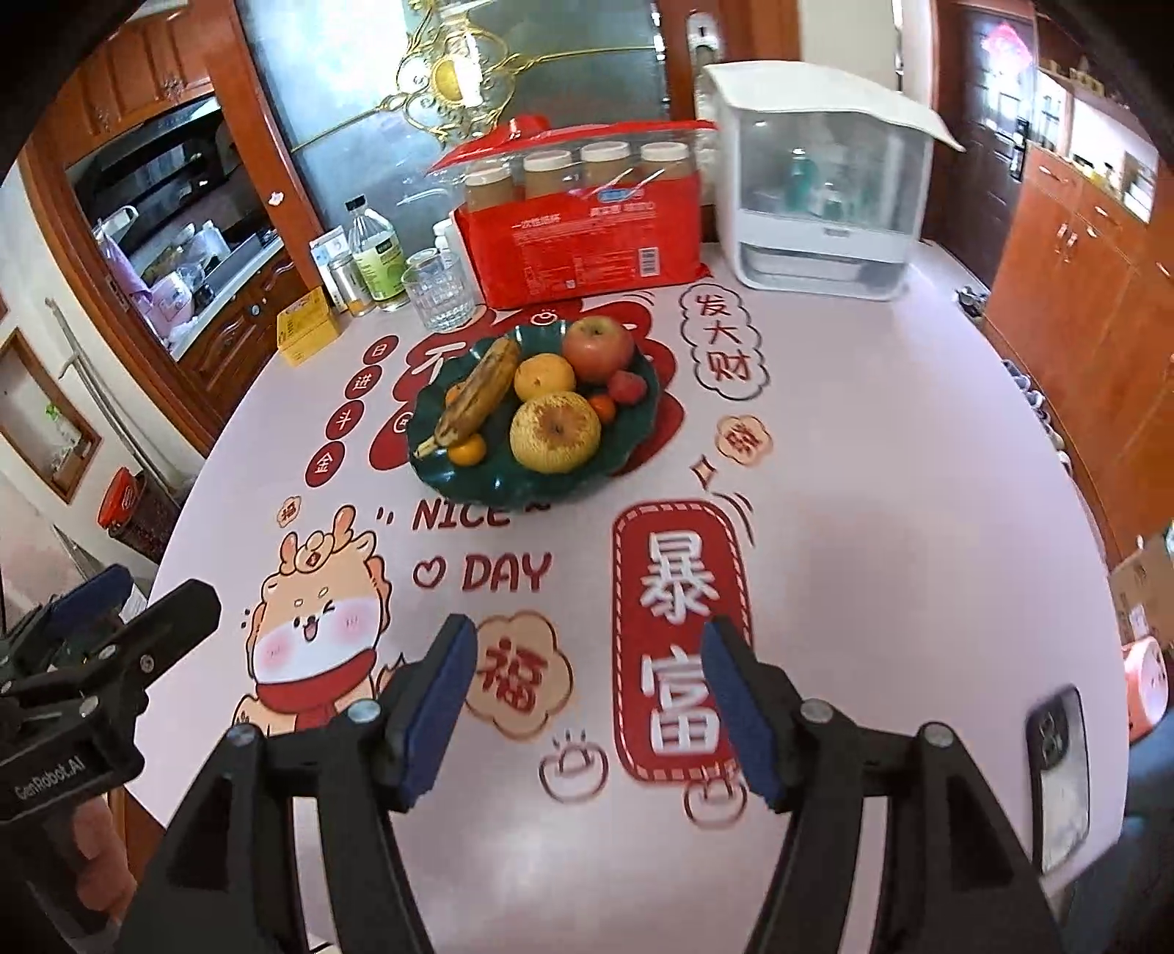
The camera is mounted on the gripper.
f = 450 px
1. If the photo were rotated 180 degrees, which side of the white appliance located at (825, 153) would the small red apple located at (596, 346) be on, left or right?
right
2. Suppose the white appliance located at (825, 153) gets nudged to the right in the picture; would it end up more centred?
no
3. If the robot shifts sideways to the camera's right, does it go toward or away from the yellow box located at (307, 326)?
away from
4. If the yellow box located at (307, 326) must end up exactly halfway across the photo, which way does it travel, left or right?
right
